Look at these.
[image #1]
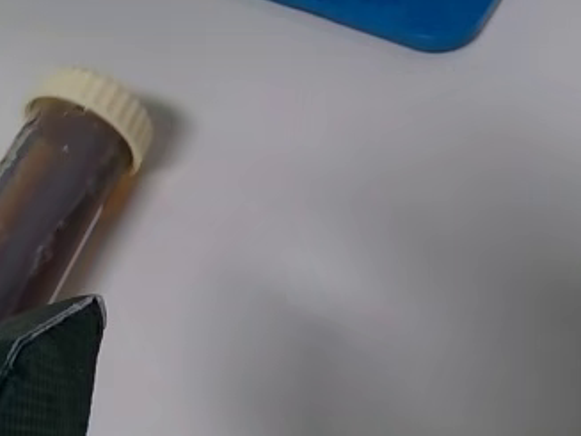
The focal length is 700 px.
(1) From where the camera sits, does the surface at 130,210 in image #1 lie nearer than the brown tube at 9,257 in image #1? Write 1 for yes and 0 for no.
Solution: 0
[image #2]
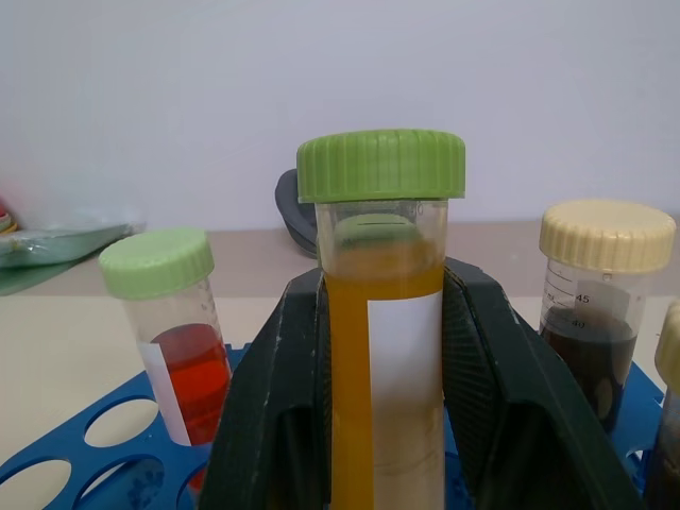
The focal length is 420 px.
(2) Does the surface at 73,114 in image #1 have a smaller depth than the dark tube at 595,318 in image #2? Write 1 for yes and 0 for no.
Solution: 0
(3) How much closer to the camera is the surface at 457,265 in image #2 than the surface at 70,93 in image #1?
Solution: 4.0 in
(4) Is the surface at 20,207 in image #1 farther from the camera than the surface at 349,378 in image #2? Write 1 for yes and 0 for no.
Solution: 1
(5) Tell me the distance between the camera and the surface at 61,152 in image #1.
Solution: Approximately 7.3 in
